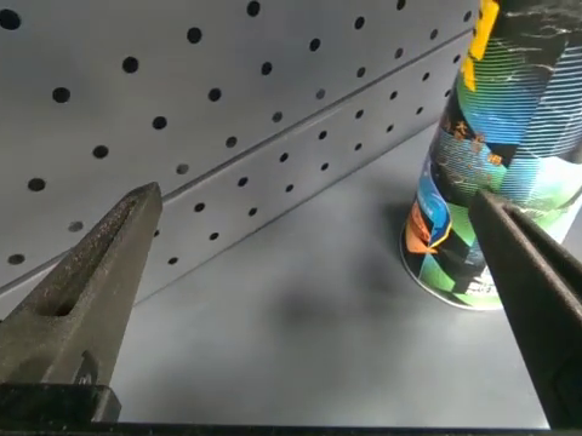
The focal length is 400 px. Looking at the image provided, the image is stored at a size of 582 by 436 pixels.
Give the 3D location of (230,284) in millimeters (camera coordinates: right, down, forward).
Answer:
(-31, 35, 207)

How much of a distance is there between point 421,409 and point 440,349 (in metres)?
0.029

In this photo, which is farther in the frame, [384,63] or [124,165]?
[384,63]

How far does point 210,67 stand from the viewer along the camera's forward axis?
150mm

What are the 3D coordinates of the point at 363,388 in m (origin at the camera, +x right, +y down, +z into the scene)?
(0.032, 0.075, 0.173)

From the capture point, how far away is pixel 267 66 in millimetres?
167

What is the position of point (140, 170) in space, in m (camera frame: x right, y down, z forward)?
(-0.061, -0.019, 0.159)

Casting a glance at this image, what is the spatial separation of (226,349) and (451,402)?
0.102 meters

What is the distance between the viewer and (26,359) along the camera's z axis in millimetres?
68

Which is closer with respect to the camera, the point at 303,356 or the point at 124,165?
the point at 124,165

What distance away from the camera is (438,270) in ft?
0.587

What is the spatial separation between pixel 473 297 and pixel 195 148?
0.141 meters

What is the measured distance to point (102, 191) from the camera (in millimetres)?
156

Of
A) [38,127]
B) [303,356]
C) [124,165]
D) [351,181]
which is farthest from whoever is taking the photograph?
[351,181]

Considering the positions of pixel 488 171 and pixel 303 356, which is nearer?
pixel 488 171

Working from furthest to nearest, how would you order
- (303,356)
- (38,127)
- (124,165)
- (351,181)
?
(351,181) > (303,356) > (124,165) > (38,127)

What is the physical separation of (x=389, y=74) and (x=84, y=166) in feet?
0.506

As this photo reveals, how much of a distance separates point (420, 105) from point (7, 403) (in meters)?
0.238

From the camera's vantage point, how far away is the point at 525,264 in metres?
0.098

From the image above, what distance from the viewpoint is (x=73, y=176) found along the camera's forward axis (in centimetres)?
14.5

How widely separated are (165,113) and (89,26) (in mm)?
39

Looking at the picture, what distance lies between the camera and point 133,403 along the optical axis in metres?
0.178

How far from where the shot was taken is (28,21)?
0.110 m
